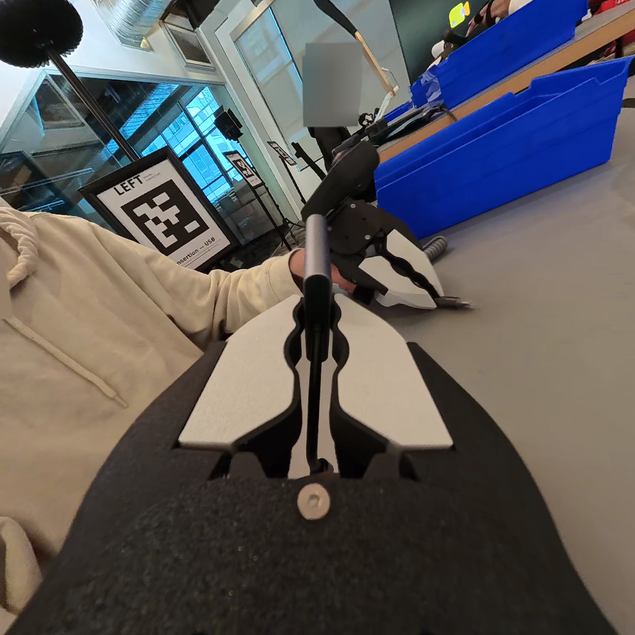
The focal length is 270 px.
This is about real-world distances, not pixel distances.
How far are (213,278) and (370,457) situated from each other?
49.9 cm

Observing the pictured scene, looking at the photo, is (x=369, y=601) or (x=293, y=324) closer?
(x=369, y=601)

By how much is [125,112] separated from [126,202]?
4500 millimetres

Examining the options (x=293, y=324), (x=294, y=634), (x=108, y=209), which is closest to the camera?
(x=294, y=634)

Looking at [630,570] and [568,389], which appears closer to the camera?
[630,570]

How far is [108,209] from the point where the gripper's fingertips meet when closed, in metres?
0.769

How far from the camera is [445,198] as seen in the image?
14.95 inches

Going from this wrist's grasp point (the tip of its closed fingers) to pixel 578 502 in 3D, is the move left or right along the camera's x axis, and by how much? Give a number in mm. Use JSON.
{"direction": "right", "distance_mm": 127}

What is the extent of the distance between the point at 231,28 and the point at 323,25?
4.306ft

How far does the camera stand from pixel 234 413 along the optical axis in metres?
0.069

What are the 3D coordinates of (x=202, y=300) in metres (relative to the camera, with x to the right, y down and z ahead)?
(-0.215, -0.032, 0.498)

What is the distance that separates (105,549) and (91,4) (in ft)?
14.642

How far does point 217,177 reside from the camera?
470.7 centimetres

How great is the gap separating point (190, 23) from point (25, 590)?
5.644m

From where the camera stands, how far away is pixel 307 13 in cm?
367.7

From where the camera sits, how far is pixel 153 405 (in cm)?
7.1

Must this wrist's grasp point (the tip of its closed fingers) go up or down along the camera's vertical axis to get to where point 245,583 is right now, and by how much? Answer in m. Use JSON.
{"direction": "down", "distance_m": 0.049}

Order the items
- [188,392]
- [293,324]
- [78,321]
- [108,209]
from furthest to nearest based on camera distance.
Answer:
1. [108,209]
2. [78,321]
3. [293,324]
4. [188,392]

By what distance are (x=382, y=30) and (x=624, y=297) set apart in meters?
5.239

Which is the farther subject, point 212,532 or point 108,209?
point 108,209

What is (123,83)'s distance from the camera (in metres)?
3.407

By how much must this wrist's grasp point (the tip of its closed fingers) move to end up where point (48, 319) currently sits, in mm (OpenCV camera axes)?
(-332, 12, 186)

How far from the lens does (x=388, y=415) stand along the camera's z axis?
6.9cm

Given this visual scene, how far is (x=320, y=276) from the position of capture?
4.04 inches

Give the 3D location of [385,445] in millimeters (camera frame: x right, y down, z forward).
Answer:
(16, 30, 64)

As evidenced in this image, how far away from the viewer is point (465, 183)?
36.5cm

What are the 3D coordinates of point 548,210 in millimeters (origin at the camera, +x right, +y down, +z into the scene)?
(278, -129, 321)
